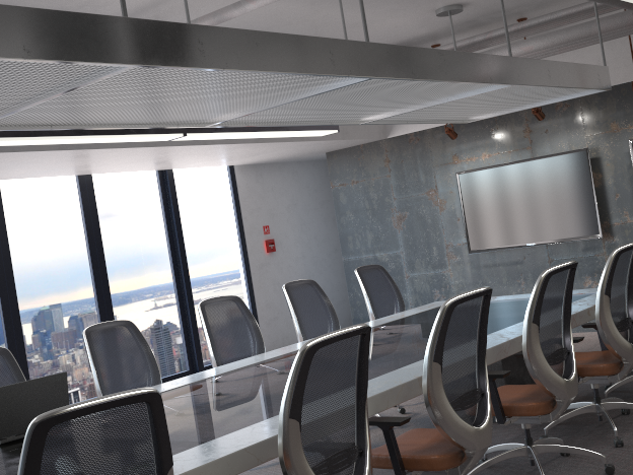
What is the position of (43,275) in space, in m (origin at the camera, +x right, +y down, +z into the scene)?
(-2.88, 0.40, 9.49)

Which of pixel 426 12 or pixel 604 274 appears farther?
pixel 426 12

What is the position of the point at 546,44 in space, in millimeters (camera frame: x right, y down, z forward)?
(2002, -1684, 7816)

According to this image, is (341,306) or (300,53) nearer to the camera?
(300,53)

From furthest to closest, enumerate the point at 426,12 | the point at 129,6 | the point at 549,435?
the point at 426,12 → the point at 129,6 → the point at 549,435

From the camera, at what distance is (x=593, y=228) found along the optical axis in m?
9.44

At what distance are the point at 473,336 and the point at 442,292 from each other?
263 inches

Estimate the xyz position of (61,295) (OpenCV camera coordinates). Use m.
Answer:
(-2.73, 0.62, 9.63)

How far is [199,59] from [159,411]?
173cm

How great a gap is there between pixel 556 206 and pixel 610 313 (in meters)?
4.44

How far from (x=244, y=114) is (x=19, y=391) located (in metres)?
2.08

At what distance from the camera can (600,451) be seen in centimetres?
528

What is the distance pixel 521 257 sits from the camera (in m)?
10.2

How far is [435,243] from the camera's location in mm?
10858

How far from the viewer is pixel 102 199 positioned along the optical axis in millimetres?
10185

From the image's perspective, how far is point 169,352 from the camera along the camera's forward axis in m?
10.7

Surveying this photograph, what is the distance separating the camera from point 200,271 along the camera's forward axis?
36.4ft

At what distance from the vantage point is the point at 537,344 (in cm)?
466

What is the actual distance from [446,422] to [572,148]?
20.8 ft

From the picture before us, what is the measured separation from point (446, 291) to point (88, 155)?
15.5ft

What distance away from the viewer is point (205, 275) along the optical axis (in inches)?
439

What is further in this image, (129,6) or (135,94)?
(129,6)

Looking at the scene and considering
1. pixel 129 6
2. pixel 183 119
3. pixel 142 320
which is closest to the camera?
pixel 183 119
